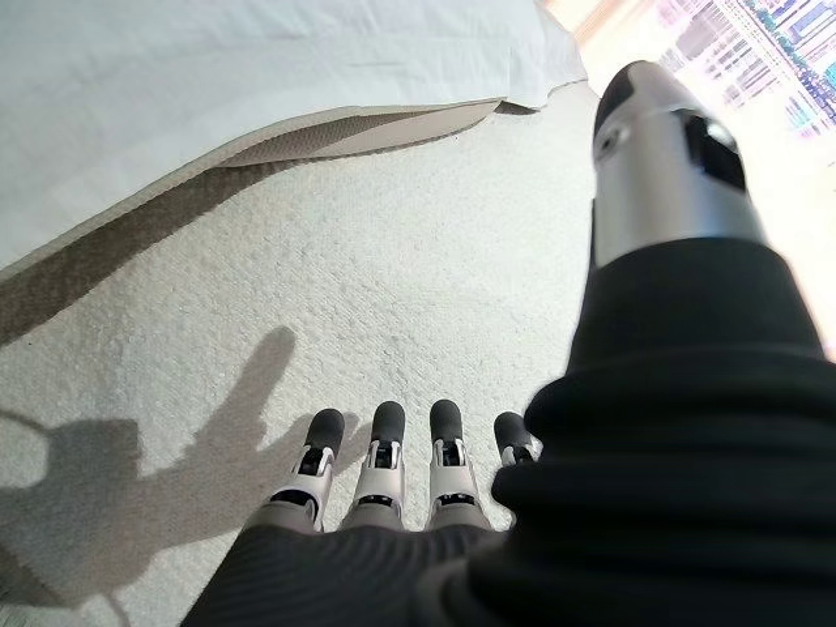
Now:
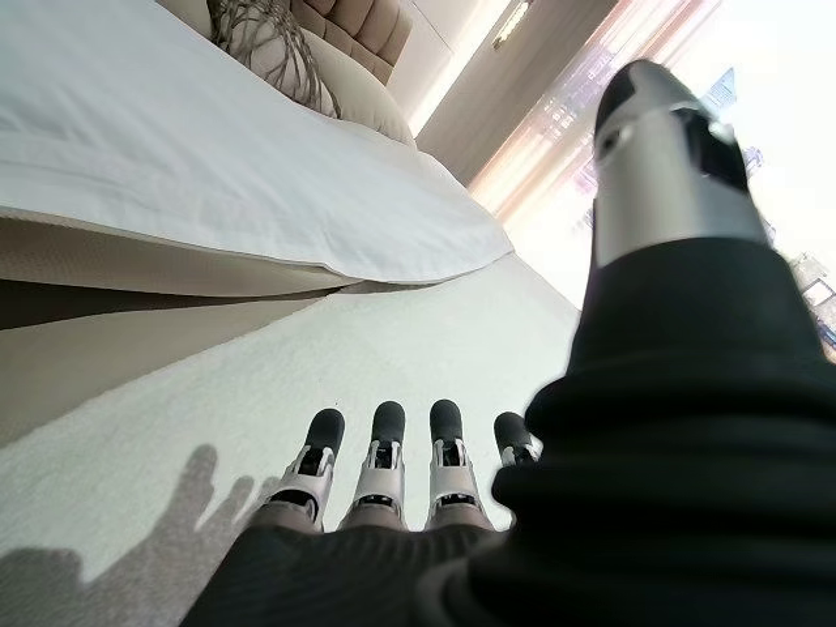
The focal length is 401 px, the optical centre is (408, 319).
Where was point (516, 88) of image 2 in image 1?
out of view
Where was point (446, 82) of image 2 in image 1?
out of view
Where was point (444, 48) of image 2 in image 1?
out of view
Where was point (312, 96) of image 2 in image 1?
out of view
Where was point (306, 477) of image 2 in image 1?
on the gripper
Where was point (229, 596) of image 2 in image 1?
on the gripper
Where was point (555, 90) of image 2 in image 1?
out of view
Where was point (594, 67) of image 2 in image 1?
out of view
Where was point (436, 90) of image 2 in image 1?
out of view
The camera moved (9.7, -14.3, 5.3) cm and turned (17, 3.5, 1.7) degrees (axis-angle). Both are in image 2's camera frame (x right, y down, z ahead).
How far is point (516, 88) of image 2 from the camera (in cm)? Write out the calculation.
Match in image 1: out of view, so can't triangulate
Depth ≈ 234.1 cm
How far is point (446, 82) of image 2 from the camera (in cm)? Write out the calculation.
Match in image 1: out of view, so can't triangulate
Depth ≈ 224.8 cm
